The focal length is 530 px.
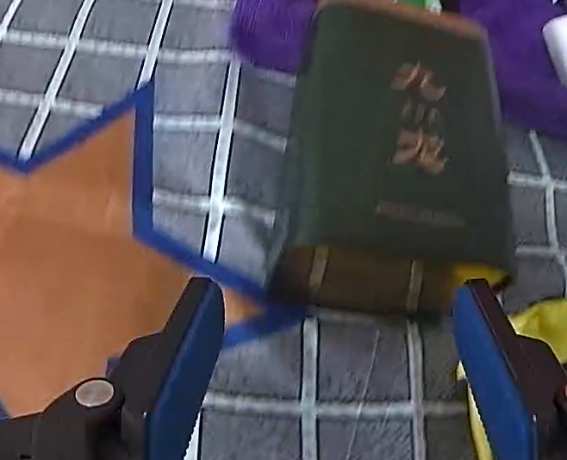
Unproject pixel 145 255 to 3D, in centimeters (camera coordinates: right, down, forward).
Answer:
(-5.4, 1.1, 20.4)

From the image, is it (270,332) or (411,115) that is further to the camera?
(270,332)

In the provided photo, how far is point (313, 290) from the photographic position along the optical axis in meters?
0.193

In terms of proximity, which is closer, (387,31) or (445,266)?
(445,266)

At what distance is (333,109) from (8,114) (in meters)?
0.149

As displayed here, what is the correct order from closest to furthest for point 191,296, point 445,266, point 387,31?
point 191,296, point 445,266, point 387,31

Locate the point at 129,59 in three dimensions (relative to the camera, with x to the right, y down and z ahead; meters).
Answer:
(-0.077, -0.081, 0.242)

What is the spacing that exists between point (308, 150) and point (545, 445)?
122 millimetres

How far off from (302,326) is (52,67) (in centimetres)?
16.7

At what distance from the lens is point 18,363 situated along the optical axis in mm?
176

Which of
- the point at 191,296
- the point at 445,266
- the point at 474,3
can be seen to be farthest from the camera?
the point at 474,3

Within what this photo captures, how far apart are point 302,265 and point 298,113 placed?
2.35 inches

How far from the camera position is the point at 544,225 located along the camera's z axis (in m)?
0.249

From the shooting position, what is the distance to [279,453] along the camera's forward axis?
0.182 meters

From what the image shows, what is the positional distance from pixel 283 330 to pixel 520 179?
0.150 meters

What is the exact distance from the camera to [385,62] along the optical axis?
0.190 m

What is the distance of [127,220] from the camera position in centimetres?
20.8

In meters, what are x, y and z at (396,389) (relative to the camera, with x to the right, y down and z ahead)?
(0.043, 0.064, 0.200)

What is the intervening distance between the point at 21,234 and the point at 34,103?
0.214 ft

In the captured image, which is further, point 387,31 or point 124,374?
point 387,31

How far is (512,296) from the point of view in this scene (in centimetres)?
22.8

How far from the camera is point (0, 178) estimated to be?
20.1 cm

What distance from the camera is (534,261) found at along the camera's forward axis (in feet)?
0.783
